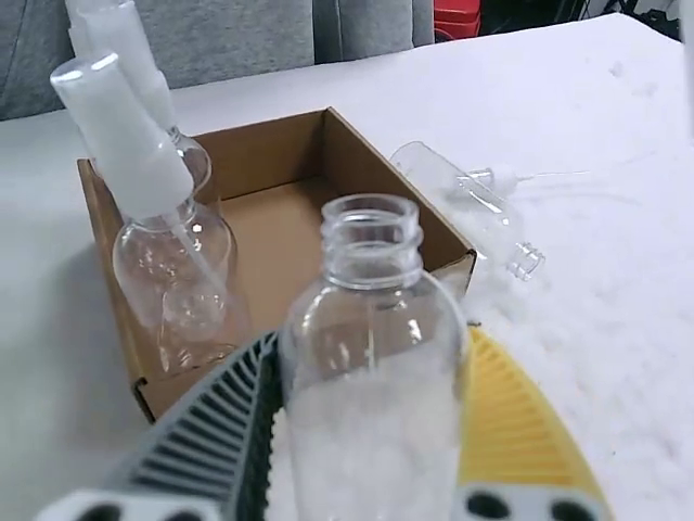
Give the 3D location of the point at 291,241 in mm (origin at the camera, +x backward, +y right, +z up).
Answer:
(-355, -42, 16)

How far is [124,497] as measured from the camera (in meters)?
0.075

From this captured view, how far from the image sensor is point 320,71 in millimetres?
582

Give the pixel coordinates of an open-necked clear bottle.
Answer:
(374, 326)

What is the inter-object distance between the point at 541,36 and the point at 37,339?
26.63 inches

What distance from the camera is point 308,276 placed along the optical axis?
33.0 centimetres

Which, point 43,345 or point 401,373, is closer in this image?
point 401,373

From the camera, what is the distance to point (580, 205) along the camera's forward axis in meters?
0.390

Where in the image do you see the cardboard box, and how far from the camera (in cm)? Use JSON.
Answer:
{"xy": [294, 221], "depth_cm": 37.1}

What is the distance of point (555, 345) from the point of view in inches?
11.21

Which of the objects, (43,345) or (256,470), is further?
(43,345)

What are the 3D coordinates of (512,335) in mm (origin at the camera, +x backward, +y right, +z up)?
(-289, 97, -43)

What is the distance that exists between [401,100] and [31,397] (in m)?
0.435

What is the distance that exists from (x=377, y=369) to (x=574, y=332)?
0.225 metres

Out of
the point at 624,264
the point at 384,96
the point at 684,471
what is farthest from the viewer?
the point at 384,96

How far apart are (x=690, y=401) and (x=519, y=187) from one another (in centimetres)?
20.6

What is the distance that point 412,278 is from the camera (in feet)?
0.360

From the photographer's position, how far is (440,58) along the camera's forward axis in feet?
2.026

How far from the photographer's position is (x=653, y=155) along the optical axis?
0.448 m
